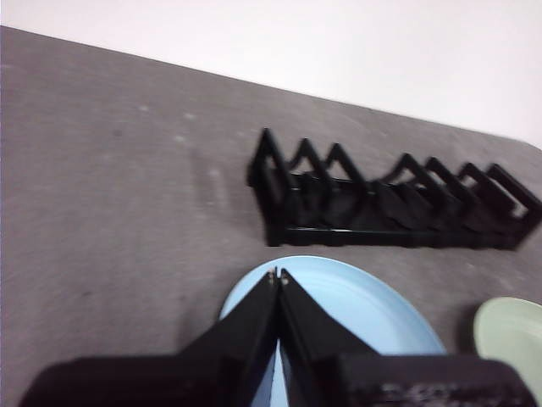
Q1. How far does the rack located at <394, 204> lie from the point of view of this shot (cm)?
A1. approximately 52.3 cm

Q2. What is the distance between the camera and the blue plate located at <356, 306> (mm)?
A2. approximately 377 mm

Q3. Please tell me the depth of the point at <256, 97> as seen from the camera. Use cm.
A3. approximately 71.4 cm

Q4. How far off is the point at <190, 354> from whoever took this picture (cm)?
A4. approximately 7.5 cm

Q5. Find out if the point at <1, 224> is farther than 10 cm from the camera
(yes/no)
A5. yes

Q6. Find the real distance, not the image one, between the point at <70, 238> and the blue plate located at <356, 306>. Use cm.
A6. approximately 27.0 cm

